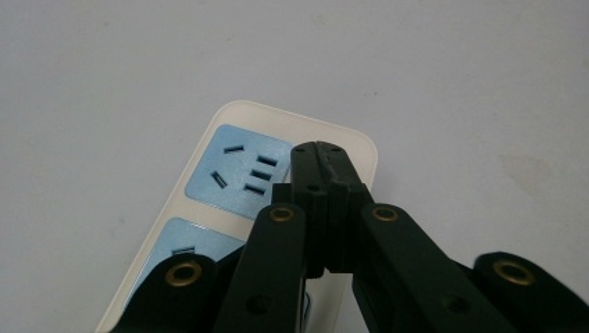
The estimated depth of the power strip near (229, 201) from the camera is 110 millimeters.
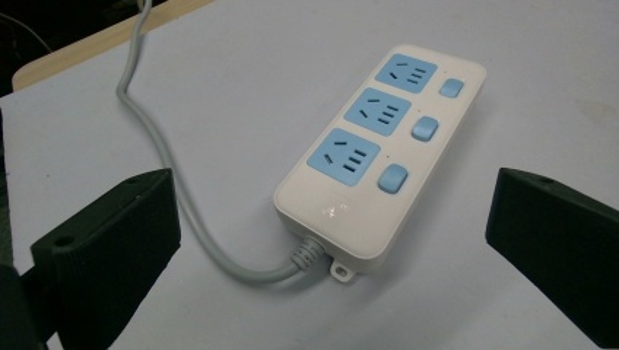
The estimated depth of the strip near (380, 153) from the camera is 189 millimeters.
